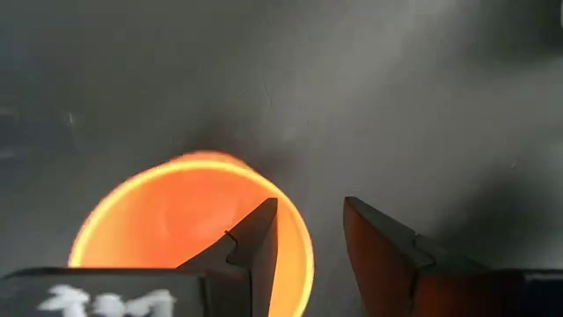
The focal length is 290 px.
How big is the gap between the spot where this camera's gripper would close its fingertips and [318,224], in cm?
10.4

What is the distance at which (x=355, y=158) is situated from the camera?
0.210m

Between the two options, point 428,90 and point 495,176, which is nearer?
point 428,90

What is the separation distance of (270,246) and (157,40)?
0.499 ft

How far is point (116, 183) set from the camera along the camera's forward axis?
0.173m

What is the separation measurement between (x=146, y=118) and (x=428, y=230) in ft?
0.742

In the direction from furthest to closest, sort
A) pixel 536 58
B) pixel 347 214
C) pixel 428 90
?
1. pixel 536 58
2. pixel 428 90
3. pixel 347 214

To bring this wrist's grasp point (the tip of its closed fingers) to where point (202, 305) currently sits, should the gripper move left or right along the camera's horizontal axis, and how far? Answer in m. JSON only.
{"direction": "left", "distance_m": 0.021}

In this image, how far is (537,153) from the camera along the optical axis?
0.816ft

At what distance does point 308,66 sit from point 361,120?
2.15 inches

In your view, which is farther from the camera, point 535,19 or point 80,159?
point 535,19

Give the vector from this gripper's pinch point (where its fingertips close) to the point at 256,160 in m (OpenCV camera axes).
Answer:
(-0.028, -0.018, 0.084)

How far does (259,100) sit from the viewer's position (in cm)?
19.0

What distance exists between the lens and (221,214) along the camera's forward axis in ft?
0.601

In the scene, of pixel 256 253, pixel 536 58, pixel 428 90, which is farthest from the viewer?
pixel 536 58

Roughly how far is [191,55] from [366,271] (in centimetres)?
15.9

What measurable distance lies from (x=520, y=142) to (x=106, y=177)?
0.322 meters

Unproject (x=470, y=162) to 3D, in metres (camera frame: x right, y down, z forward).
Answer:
(0.155, 0.002, 0.233)

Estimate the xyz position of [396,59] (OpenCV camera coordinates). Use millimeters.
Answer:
(84, -74, 210)

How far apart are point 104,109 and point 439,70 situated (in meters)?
0.237

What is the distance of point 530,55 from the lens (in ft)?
0.776

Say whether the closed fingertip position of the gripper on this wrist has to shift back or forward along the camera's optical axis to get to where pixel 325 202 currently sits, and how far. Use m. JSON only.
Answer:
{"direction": "forward", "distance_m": 0.098}

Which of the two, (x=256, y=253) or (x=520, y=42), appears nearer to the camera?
(x=256, y=253)

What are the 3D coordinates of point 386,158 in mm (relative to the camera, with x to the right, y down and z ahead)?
(79, -1, 215)

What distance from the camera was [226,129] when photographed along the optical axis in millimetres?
187

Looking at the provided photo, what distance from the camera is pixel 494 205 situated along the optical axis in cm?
24.3

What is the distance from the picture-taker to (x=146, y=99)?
0.174 metres
